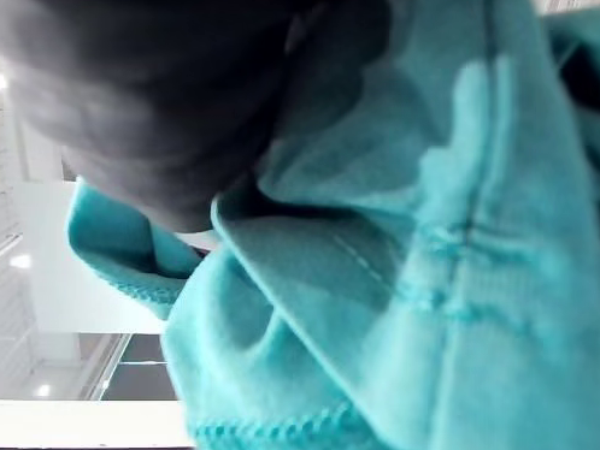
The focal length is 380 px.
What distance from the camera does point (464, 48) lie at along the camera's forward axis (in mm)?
64

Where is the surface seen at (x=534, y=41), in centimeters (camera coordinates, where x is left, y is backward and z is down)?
(-3.8, -6.2, -3.0)

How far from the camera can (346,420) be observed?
7.8cm

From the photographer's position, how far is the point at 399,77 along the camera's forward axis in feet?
0.23

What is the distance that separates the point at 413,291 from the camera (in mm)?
65

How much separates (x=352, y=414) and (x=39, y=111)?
8.6 cm

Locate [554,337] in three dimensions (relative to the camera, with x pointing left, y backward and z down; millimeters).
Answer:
(-38, -58, 17)

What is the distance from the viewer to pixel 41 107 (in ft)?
0.24

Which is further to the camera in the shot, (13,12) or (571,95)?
(571,95)

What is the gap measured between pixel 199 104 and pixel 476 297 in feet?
0.19

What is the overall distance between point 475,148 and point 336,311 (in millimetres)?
36

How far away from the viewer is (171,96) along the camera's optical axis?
6.6 centimetres

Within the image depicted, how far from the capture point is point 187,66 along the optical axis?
0.205 ft

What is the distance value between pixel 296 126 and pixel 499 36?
0.123 feet

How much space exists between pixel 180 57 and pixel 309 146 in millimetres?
27

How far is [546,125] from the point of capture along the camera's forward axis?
61 millimetres

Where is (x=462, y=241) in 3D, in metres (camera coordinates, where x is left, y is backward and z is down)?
(-0.026, -0.062, 0.003)

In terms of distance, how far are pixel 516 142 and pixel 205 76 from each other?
5.2cm

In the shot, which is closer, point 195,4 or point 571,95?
point 195,4

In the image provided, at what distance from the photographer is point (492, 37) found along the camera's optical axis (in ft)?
0.20
